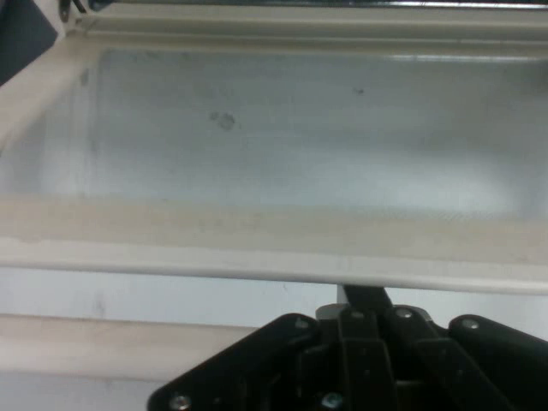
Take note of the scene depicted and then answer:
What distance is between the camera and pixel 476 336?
0.13 meters
